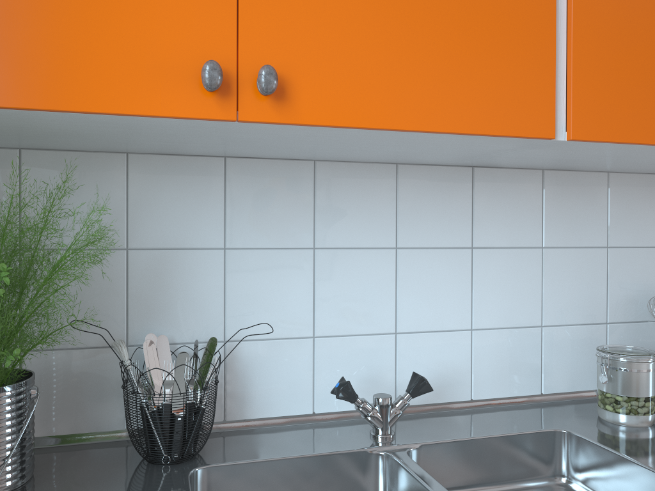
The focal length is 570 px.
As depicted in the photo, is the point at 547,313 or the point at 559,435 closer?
the point at 559,435

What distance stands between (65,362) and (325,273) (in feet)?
1.74

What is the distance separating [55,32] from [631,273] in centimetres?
136

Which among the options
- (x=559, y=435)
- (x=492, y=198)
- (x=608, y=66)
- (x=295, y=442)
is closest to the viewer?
(x=608, y=66)

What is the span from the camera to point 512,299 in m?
1.32

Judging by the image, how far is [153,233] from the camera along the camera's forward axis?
3.61ft

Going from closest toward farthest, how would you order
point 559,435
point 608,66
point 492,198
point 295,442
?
point 608,66 → point 295,442 → point 559,435 → point 492,198

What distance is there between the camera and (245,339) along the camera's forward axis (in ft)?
3.77

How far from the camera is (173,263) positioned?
111 cm

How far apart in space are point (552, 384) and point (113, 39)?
3.92 feet

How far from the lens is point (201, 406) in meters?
1.00

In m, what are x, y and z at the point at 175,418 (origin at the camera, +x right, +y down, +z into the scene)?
(-0.22, 0.29, 0.93)

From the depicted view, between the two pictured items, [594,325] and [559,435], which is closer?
[559,435]

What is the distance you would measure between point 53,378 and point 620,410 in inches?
44.3

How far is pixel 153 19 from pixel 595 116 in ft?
2.34

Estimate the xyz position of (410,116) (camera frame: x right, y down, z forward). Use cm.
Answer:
(15, -19, 85)

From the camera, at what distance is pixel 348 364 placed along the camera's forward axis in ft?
3.97

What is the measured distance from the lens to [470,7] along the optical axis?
877 mm

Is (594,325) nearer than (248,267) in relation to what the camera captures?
No

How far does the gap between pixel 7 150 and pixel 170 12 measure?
0.48m

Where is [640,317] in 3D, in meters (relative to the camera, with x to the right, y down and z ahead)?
(0.82, 0.20, 1.42)

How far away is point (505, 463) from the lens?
1117 mm

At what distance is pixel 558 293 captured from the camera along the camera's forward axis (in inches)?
53.2
